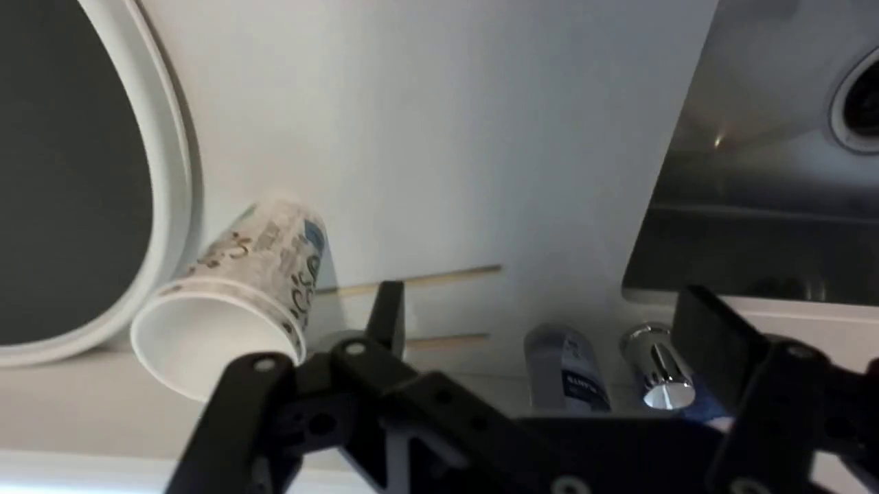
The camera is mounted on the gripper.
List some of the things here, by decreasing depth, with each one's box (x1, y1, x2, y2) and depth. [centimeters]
- stainless steel sink: [624, 0, 879, 305]; 55.1 cm
- round white-rimmed object: [829, 48, 879, 154]; 52.1 cm
- wooden chopstick: [406, 333, 490, 351]; 43.6 cm
- wooden chopstick: [315, 265, 502, 297]; 39.4 cm
- clear plastic bottle: [524, 323, 610, 413]; 37.0 cm
- round white-rimmed object: [132, 279, 306, 402]; 28.6 cm
- round white-rimmed object: [0, 0, 192, 366]; 27.0 cm
- white paper cup: [131, 196, 326, 401]; 25.9 cm

